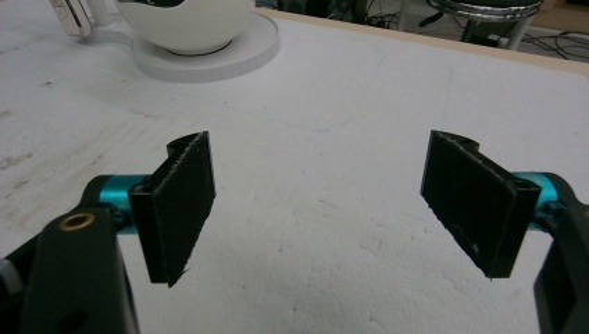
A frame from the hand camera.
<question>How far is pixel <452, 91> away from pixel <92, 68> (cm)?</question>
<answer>Roughly 36.9 centimetres in a straight line.</answer>
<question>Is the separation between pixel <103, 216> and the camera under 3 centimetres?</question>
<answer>No</answer>
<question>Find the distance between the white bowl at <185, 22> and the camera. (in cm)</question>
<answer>26.3 centimetres from the camera.</answer>
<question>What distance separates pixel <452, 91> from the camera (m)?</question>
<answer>About 0.281 metres.</answer>
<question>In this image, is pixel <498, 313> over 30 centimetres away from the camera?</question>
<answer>No</answer>
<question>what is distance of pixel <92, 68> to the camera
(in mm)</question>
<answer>About 322 millimetres from the camera.</answer>
